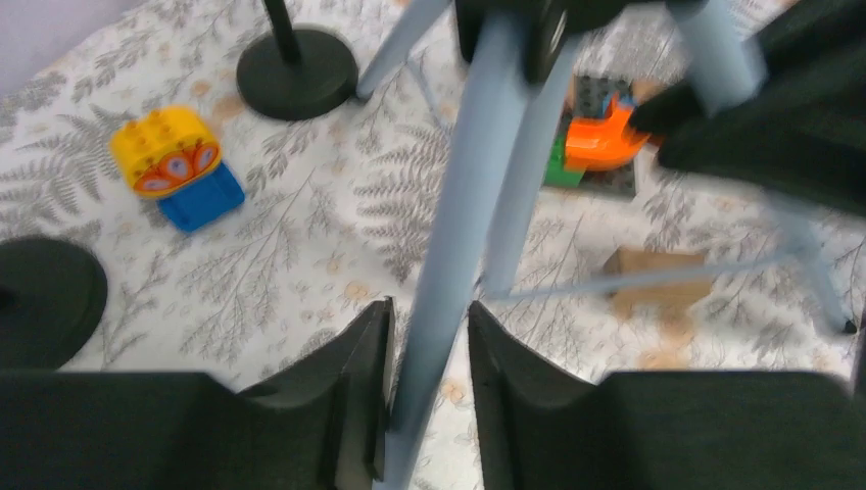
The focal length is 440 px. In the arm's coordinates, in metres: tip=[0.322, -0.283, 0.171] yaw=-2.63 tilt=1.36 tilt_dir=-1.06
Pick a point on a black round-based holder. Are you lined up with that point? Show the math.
Black round-based holder: pixel (296, 65)
Going straight down, the gripper lands at: (428, 304)
Gap right in the image ≈ -0.120 m
Gap up in the image ≈ 0.273 m
Image right, in the arm's axes = (cos(yaw), sin(yaw)) = (cos(-2.63), sin(-2.63)) = (-0.872, -0.490)
Image up, in the arm's axes = (-sin(yaw), cos(yaw)) = (0.490, -0.872)
Move = gap right * image right + gap up * image up = -0.120 * (-0.872, -0.490) + 0.273 * (0.490, -0.872) = (0.238, -0.179) m
Target = tip + move = (0.322, -0.283) + (0.238, -0.179) = (0.560, -0.462) m
Length of the move = sqrt(0.238^2 + (-0.179)^2) = 0.298 m
Lined up (within 0.02 m)? 0.298 >= 0.02, so no
